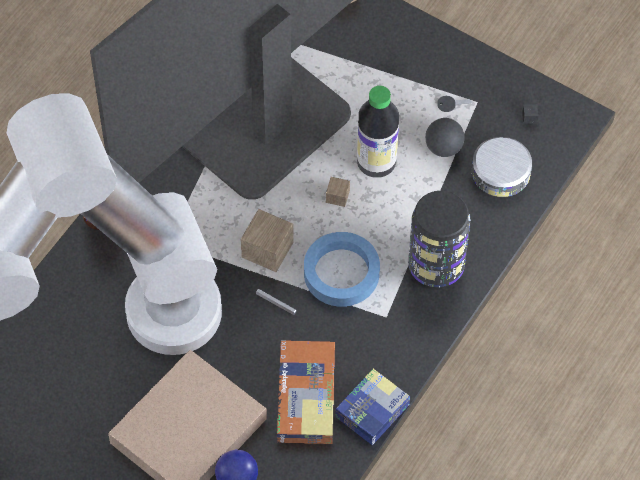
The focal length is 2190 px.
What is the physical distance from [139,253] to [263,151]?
423mm

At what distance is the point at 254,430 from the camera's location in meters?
2.946

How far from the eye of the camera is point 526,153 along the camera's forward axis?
3130mm

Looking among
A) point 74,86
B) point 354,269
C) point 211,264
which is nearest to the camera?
point 211,264

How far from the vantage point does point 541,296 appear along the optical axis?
3932mm

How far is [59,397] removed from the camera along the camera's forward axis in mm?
2975

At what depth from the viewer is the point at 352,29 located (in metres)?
3.278

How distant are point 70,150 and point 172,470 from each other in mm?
542

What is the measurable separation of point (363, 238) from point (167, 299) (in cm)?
33.5

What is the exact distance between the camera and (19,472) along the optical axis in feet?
9.580

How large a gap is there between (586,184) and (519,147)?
937 millimetres

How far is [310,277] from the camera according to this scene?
3.040 meters

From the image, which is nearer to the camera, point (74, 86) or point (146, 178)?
point (146, 178)

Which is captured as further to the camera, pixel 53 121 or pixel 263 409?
pixel 263 409

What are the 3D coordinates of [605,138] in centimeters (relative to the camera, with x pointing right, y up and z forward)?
(53.5, 19.0, 409.8)

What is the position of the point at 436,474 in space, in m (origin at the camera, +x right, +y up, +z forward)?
(0.200, -0.403, 3.759)

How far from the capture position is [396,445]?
378.6 cm

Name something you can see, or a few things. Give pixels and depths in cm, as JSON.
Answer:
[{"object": "block", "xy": [267, 240], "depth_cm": 303.4}]
